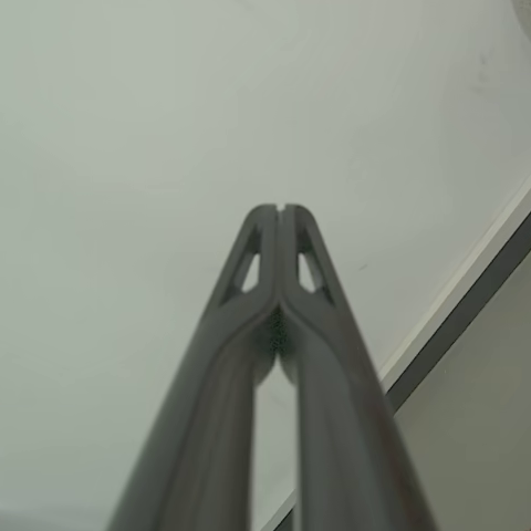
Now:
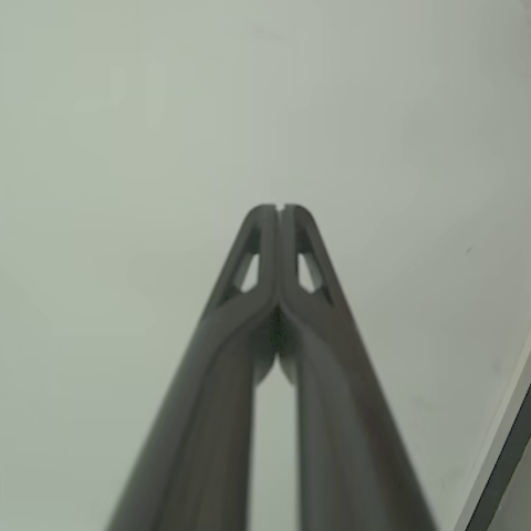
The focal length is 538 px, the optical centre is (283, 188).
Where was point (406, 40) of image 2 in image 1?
[371, 55]
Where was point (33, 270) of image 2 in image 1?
out of view
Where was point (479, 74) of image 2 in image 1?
[424, 109]
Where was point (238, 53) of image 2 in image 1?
[209, 11]
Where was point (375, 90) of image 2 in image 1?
[328, 91]
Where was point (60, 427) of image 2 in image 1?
out of view
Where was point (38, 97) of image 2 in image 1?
out of view
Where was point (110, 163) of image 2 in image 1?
[40, 76]
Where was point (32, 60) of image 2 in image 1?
out of view
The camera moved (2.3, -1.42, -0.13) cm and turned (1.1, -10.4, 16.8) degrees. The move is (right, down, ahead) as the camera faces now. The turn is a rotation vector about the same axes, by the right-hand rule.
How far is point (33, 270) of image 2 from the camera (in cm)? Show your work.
In image 1: out of view, so can't triangulate
Depth ≈ 66.4 cm
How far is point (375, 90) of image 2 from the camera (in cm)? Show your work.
In image 1: (328, 91)
Lens distortion: small
Corrected for the turn = (328, 91) rotated by (-1.1, 10.4, -16.8) degrees = (397, 75)
Parallax in x = 397 - 375 = 22 px
Pixels from centre = 397 - 283 = 114 px
Depth = (focal length · move right - pixels from centre · move ahead) / parallax = (538 · 2.3 - 114 · (-0.13)) / 22 = (1237.4 - (-14.82)) / 22 = 1252.22 / 22 = 56.9 cm
